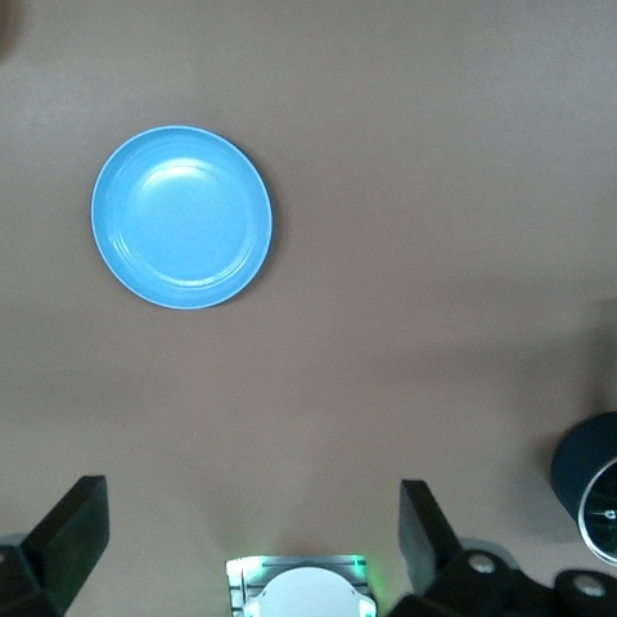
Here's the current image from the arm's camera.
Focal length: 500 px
To line up with the blue plate at pixel <183, 215>, the gripper must shift left.
In camera coordinates, the blue plate at pixel <183, 215> has a depth of 22.1 inches.
